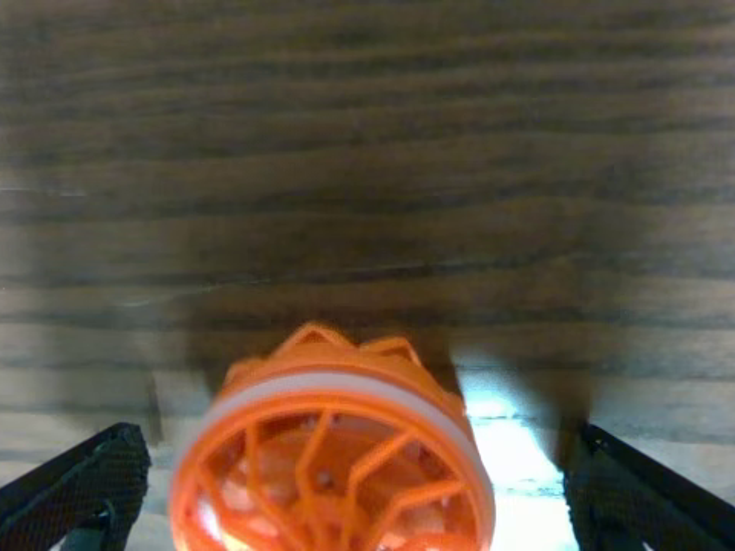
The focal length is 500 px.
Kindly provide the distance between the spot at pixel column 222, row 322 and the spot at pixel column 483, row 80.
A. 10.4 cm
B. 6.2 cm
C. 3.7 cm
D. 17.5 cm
B. 6.2 cm
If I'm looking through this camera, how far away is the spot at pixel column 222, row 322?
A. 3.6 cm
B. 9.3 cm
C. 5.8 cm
B. 9.3 cm
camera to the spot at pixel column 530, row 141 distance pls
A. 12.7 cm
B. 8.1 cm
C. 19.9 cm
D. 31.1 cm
B. 8.1 cm
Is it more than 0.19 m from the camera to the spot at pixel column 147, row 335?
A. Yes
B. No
B. No
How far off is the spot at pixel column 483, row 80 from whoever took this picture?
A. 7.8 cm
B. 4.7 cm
A. 7.8 cm
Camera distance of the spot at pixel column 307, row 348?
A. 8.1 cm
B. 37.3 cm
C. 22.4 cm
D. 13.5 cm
A. 8.1 cm
